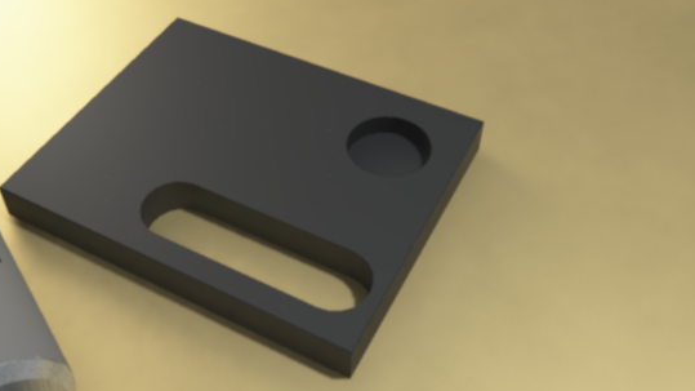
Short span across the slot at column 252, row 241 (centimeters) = 2.9 cm
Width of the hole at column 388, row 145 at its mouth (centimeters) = 3.7 cm
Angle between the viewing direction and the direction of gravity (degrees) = 41°
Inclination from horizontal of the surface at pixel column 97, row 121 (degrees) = 0°
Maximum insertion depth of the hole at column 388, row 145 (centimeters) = 1.0 cm
